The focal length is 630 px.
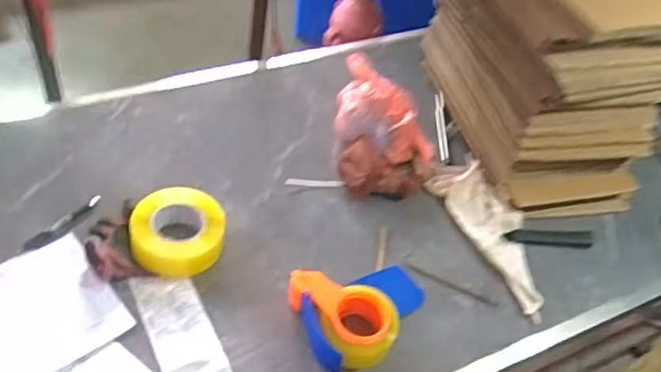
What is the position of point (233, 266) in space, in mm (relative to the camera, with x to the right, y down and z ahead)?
(-147, 122, 966)

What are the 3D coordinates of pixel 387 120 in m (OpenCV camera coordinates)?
(0.100, -0.114, 1.104)

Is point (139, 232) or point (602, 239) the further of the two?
point (602, 239)

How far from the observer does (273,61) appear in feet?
4.84

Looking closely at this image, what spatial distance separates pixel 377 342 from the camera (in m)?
0.88

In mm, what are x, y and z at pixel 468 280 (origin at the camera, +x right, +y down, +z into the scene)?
(217, 149, 999)

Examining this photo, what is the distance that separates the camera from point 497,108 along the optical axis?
1.09 metres

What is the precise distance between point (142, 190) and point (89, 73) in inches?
42.73

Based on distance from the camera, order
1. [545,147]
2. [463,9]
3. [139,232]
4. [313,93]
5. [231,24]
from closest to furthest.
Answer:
[139,232]
[545,147]
[463,9]
[313,93]
[231,24]

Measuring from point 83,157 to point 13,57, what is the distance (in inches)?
40.07

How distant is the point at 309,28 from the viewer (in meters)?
1.99

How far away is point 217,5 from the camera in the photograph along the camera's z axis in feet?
6.61

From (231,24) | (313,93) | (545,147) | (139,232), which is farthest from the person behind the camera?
(231,24)

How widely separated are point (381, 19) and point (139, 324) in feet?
3.60

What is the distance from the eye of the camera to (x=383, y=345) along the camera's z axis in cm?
88.0

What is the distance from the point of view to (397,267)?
3.296ft

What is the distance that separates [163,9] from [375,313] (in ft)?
4.74

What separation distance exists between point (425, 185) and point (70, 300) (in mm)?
600

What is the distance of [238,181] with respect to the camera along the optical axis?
1103 mm

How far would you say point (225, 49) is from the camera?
2.02m

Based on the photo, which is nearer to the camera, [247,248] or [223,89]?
[247,248]

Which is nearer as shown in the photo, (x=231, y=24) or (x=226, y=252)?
(x=226, y=252)

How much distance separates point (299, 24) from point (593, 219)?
1189mm
